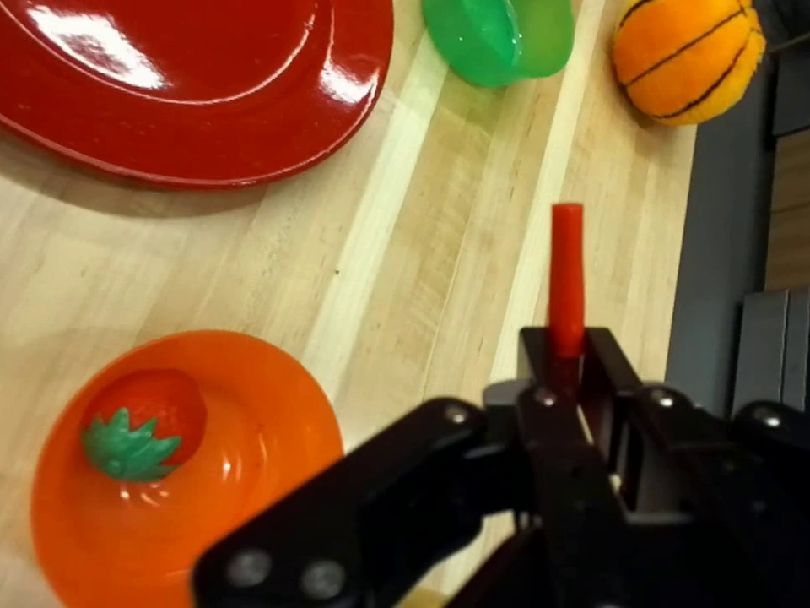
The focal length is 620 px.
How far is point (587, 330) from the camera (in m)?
0.16
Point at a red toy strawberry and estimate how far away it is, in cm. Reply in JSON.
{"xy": [182, 409], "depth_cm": 23.9}
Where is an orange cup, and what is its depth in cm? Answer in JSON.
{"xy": [244, 456], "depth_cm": 29.2}
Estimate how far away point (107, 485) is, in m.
0.25
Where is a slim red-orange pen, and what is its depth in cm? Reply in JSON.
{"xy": [568, 269], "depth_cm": 15.8}
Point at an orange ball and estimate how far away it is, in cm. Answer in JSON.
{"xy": [688, 55], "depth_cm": 48.9}
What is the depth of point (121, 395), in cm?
23.1
